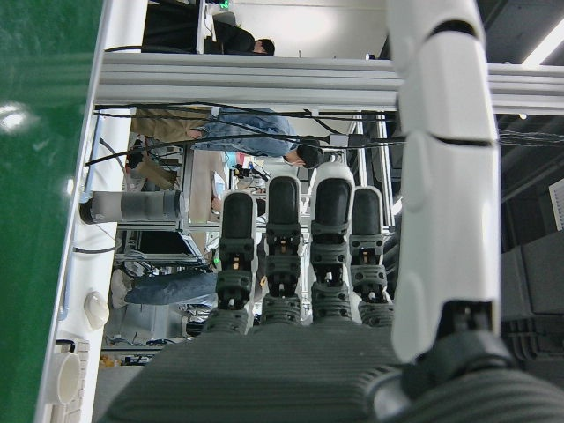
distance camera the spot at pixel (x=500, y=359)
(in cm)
Approximately 8.6 centimetres
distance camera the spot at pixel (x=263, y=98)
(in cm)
Approximately 52.1 centimetres
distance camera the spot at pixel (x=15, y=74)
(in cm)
Approximately 23.3 centimetres
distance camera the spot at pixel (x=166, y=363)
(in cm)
Approximately 13.6 centimetres
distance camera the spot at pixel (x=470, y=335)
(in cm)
Approximately 8.9 centimetres
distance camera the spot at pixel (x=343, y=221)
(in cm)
Approximately 20.4 centimetres
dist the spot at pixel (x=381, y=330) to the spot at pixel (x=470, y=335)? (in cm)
Approximately 6.7 centimetres
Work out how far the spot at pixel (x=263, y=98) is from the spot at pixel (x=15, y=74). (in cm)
Approximately 32.2 centimetres
